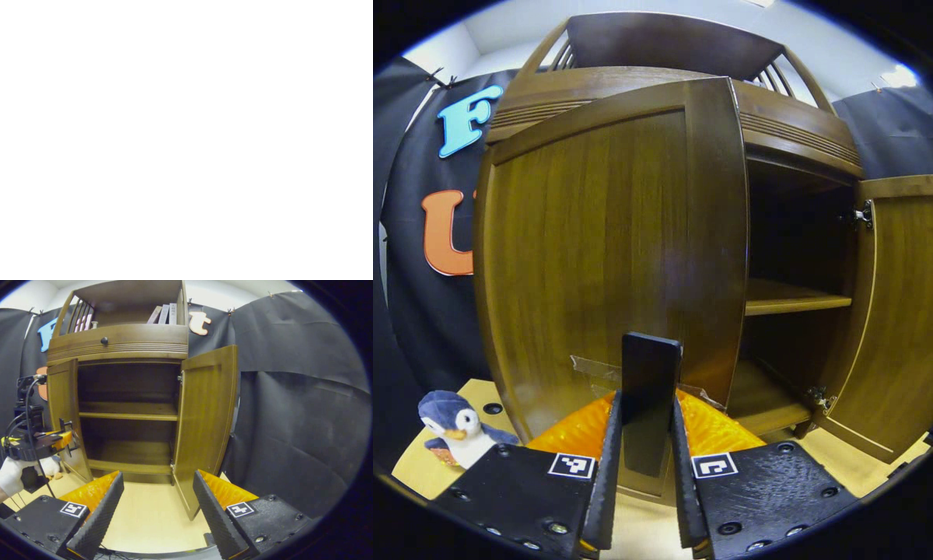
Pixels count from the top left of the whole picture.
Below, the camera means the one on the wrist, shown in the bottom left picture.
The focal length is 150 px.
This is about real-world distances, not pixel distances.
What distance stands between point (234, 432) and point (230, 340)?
3.013 feet

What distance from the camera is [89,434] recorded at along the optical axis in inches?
30.04

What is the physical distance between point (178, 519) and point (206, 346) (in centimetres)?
125.3

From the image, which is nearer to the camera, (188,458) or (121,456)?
(188,458)

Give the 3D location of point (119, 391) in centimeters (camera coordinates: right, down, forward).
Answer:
(-37.6, -18.7, 73.6)

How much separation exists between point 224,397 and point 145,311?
0.93 metres

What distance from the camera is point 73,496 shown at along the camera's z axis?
7.1cm

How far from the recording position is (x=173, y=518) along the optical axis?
0.43 m

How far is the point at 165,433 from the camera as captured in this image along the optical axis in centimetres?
89.0

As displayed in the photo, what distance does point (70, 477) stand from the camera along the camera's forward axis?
0.50m

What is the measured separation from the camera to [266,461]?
777 millimetres

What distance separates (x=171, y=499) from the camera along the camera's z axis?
21.38 inches

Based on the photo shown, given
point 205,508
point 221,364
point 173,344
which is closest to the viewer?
point 205,508

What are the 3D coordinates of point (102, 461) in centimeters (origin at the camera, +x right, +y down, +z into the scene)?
(-40.3, 23.6, 58.6)

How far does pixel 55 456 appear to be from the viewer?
0.46m

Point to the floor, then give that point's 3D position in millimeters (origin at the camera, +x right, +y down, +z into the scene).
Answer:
(148, 517), at (-123, 434, 417)

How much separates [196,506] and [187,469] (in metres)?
0.14

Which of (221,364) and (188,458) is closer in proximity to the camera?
(221,364)
